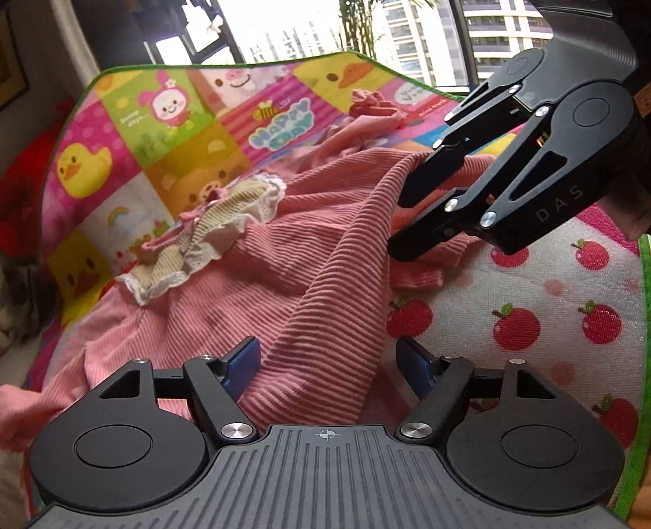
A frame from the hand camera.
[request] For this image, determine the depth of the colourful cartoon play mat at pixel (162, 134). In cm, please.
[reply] 51.9 centimetres
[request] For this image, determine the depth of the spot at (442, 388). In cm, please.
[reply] 7.8 centimetres
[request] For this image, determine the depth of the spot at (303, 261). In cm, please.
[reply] 22.9 centimetres
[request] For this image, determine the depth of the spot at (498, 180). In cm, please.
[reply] 10.7 centimetres
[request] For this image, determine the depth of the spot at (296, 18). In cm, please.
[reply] 190.2 centimetres
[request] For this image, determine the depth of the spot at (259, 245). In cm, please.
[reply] 25.5 centimetres
